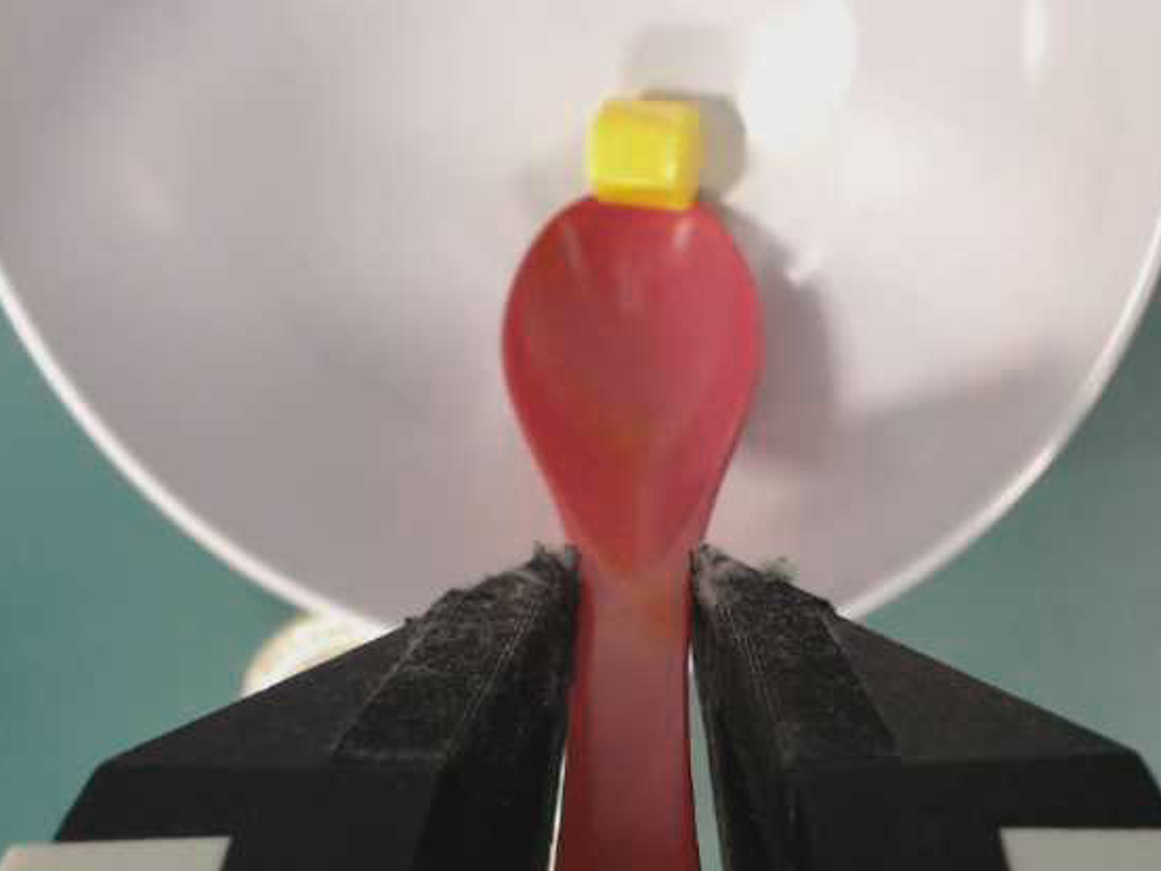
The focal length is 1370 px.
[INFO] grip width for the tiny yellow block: 0.7 inches.
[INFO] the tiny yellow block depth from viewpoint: 7.8 inches.
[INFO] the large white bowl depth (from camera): 7.9 inches.
